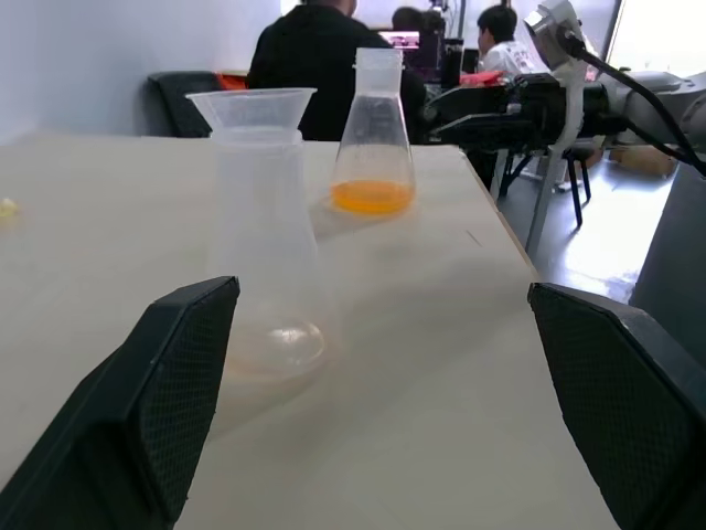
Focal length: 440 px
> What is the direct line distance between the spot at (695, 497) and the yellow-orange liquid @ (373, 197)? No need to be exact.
~0.41 meters
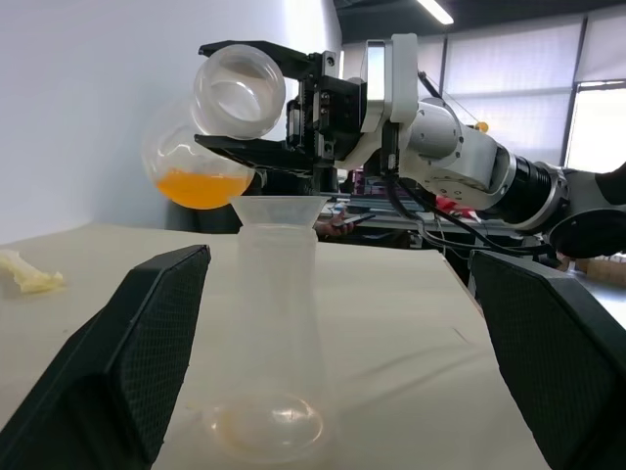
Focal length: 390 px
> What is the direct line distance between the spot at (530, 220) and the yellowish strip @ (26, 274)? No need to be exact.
~0.58 meters
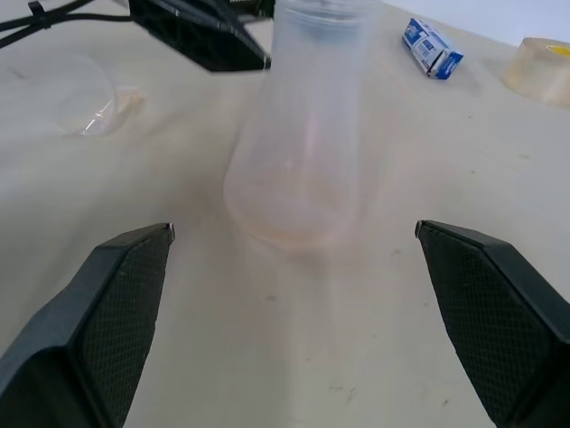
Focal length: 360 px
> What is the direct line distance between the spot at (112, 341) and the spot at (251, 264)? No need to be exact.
~0.15 meters
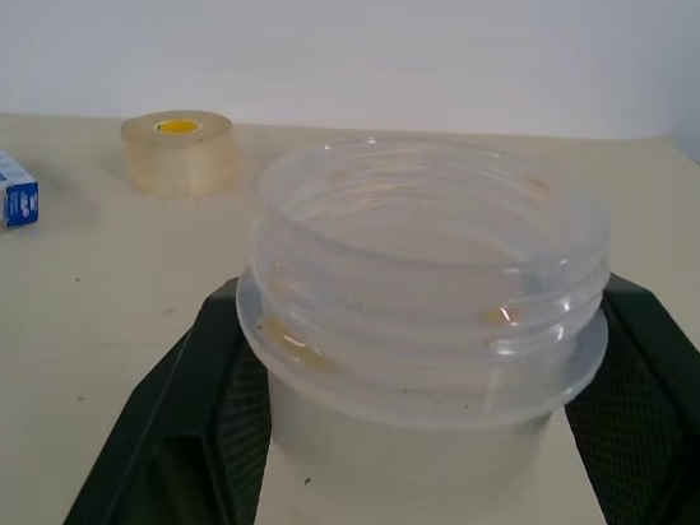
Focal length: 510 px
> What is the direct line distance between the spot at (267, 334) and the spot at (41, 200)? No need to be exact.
~0.47 meters
